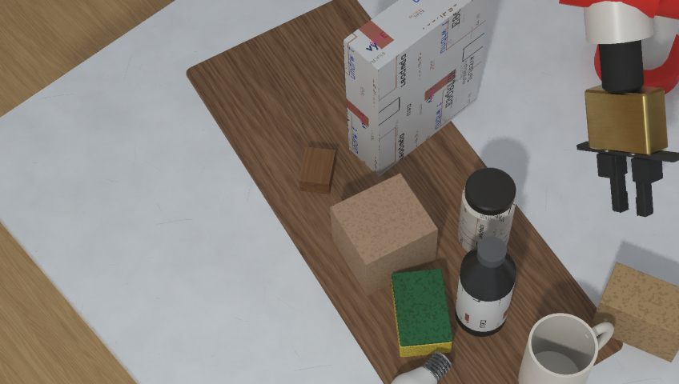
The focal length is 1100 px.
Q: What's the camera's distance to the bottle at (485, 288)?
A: Its depth is about 1.2 metres.
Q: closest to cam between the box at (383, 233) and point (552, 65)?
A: The box at (383, 233).
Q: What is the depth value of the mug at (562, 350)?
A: I'd estimate 1.2 metres.
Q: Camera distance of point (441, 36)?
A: I'd say 1.2 metres.
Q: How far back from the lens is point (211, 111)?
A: Point (211, 111) sits about 1.4 metres away.
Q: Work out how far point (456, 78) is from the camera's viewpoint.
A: 1.3 metres or so.
